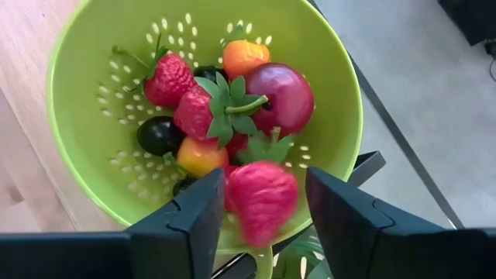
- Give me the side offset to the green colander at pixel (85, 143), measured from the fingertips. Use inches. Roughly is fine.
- 3 inches left
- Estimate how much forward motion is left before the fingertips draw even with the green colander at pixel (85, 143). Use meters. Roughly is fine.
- about 0.01 meters
